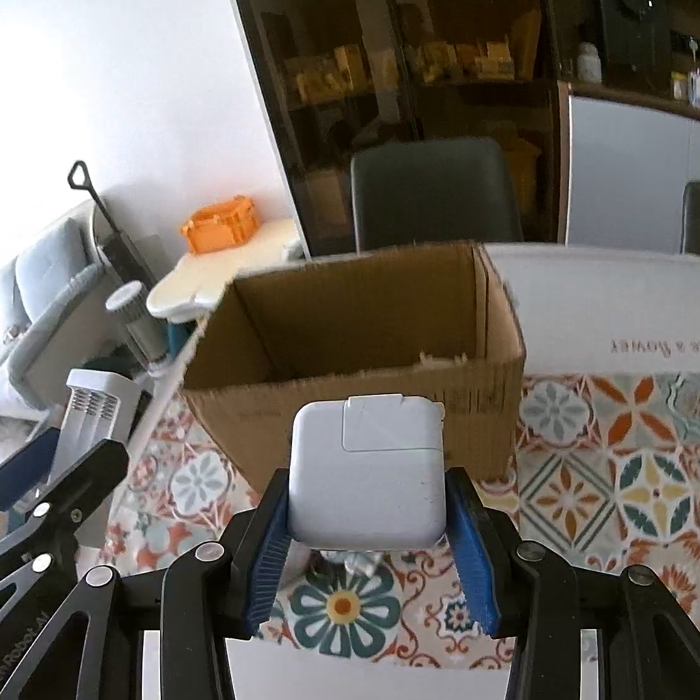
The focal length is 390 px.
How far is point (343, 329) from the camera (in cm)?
38.2
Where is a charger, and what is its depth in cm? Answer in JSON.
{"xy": [97, 412], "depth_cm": 13.1}
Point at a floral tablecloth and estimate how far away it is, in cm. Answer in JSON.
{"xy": [677, 450], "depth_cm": 29.1}
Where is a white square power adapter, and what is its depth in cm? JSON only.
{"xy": [367, 472], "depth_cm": 9.7}
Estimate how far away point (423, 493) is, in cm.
9.3
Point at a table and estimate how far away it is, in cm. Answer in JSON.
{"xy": [646, 300], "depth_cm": 44.6}
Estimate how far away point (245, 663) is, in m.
0.240
